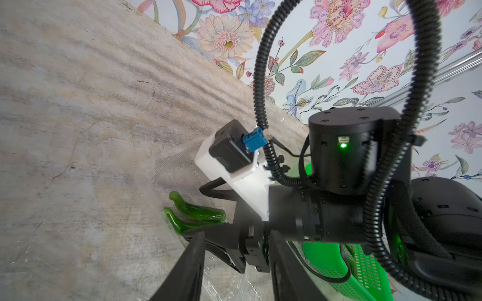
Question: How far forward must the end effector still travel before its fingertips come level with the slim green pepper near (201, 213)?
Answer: 4.0 inches.

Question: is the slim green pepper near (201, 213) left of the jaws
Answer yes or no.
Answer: Yes.

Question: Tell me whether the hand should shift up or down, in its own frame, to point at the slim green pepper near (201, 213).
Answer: Down.

